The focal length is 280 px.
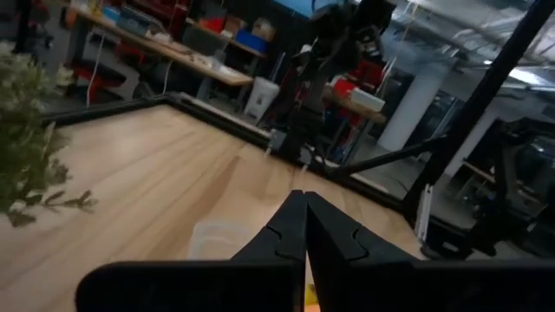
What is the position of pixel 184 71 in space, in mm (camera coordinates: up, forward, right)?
(769, 2471, -838)

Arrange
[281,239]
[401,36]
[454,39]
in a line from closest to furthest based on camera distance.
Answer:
[281,239] < [454,39] < [401,36]

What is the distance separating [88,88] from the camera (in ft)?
8.083

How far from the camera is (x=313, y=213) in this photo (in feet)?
0.282

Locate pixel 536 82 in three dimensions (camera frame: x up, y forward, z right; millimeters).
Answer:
(1157, 4244, 3926)

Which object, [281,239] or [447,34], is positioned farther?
[447,34]

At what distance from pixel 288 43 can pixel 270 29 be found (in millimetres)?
298

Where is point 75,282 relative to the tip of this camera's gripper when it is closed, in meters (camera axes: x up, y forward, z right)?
(-0.089, 0.130, -0.186)

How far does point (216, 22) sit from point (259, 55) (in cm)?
79.7

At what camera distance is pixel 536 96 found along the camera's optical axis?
174.45 inches

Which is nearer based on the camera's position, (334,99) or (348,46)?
(348,46)

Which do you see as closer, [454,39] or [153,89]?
[153,89]

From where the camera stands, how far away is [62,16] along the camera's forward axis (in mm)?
3372

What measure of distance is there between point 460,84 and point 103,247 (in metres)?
5.595

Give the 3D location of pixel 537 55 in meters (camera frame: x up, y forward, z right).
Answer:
(1.325, 3.591, 3.330)

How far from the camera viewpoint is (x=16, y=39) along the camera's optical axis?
93.00 inches

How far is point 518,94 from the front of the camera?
4.516 meters

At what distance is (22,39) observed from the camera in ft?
7.800

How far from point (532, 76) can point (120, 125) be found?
5.630 meters

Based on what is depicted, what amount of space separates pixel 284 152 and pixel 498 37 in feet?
13.954

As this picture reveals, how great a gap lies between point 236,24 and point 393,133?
3.253m

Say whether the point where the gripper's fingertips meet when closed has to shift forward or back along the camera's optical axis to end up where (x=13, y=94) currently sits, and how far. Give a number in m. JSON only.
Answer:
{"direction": "forward", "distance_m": 0.047}

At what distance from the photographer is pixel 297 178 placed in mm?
687

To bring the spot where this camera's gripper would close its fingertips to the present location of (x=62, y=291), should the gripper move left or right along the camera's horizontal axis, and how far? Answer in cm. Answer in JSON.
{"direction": "left", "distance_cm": 18.9}

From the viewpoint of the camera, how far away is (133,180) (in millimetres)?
400

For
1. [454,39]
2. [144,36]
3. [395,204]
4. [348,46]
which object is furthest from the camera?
[454,39]

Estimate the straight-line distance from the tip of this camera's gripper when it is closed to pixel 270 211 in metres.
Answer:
0.386
